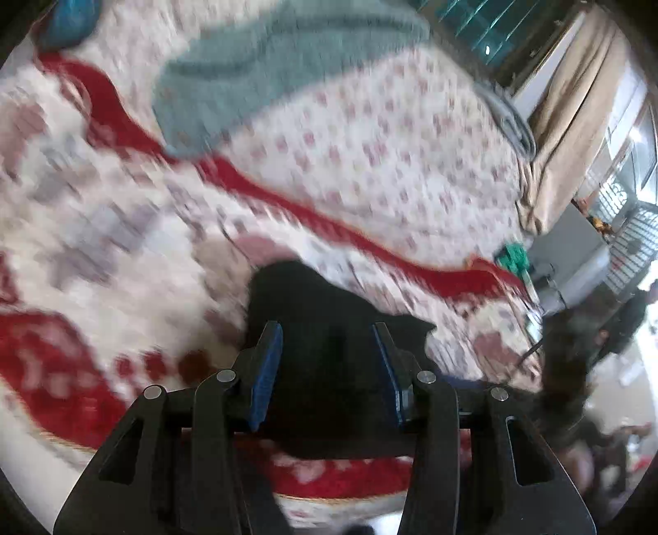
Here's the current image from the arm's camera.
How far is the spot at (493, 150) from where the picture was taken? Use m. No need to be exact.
0.58m

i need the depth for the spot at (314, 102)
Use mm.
461mm

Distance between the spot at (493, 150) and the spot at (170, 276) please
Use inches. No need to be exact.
33in

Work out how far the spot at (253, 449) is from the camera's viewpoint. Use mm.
168mm

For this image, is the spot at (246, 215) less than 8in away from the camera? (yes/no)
no

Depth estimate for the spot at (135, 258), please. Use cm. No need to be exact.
20cm

